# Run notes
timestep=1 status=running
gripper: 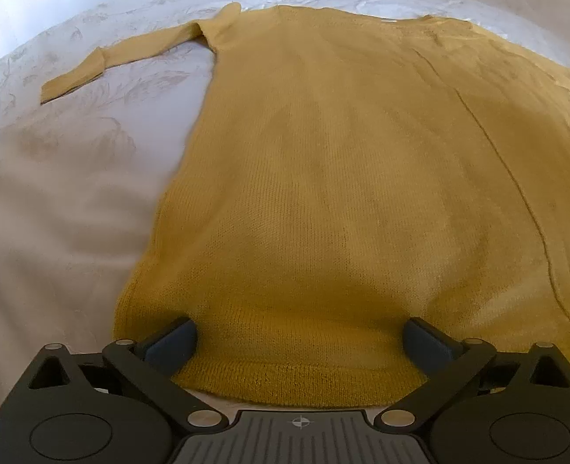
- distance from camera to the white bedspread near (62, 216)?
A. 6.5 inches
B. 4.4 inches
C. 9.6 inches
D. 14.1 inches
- A
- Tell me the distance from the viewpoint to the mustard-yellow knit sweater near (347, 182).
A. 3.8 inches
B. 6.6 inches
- B
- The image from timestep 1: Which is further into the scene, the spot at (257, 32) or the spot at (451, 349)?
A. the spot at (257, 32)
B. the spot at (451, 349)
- A
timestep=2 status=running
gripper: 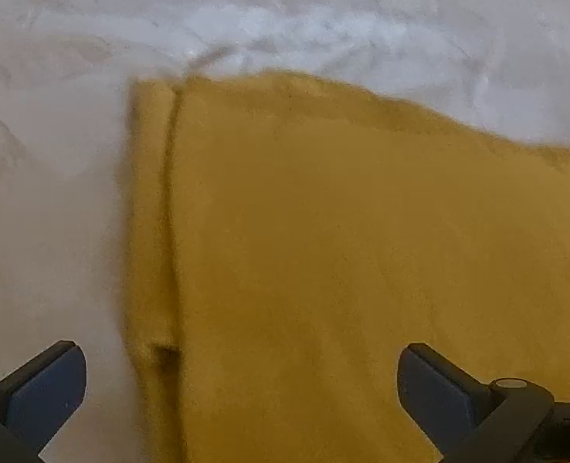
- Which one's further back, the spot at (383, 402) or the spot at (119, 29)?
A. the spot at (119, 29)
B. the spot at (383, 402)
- A
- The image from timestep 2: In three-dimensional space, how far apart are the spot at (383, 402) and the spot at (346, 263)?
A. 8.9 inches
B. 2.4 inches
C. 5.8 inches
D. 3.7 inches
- B
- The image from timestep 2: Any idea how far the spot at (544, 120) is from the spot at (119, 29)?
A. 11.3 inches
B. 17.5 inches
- A
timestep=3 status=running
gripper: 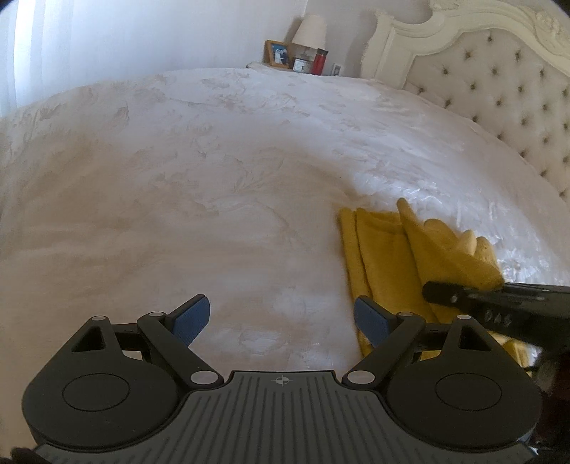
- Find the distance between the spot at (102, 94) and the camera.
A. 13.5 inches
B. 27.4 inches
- A
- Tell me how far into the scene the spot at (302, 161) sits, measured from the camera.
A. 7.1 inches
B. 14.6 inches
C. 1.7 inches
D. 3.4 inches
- B
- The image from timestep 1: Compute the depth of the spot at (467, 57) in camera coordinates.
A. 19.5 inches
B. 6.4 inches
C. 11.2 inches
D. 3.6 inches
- C
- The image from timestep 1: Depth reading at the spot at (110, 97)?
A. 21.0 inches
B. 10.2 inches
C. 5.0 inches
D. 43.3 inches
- B
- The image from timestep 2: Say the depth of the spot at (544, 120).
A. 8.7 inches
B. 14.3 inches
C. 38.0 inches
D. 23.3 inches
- B
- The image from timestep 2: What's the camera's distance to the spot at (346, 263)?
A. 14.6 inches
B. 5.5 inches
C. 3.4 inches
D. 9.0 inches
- D
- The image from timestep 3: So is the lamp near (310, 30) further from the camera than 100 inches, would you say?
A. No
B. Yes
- A
